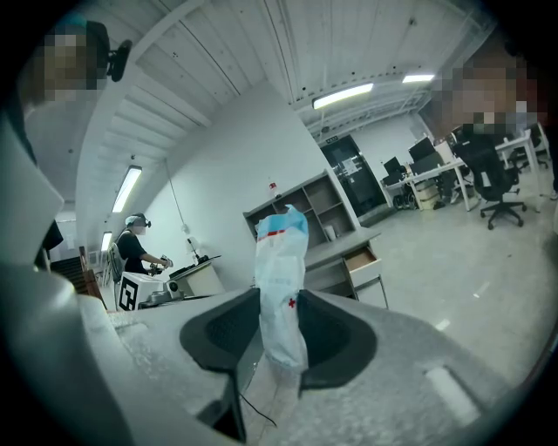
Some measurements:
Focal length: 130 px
**Which is the closer of the two, pixel (352, 141) or pixel (277, 231)? Answer in a sentence.**
Between pixel (352, 141) and pixel (277, 231), the one that comes first in depth is pixel (277, 231).

**Which is the closer of the two, pixel (244, 129) or pixel (394, 240)? Answer in a sentence.**
Between pixel (244, 129) and pixel (394, 240), the one that comes first in depth is pixel (244, 129).

**Which is the closer of the two, pixel (174, 145) or pixel (274, 247)? Answer in a sentence.**
Between pixel (174, 145) and pixel (274, 247), the one that comes first in depth is pixel (274, 247).

**How much distance separates the camera from pixel (328, 152)? Answer in a sentence.**
Pixel (328, 152) lies at roughly 3.68 m from the camera.

**If you stretched a string from pixel (244, 129) straight to pixel (328, 152), how long would it be? Answer in a sentence.**
Going straight from pixel (244, 129) to pixel (328, 152) covers 3.25 m.

